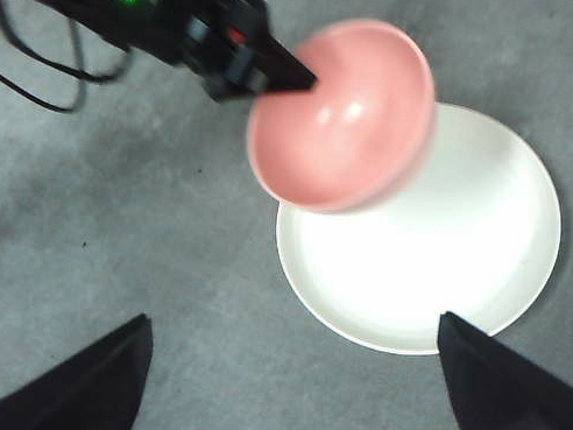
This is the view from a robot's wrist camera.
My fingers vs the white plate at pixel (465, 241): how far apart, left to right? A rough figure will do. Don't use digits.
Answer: right: thirteen centimetres
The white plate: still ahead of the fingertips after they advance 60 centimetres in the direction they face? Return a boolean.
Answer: false
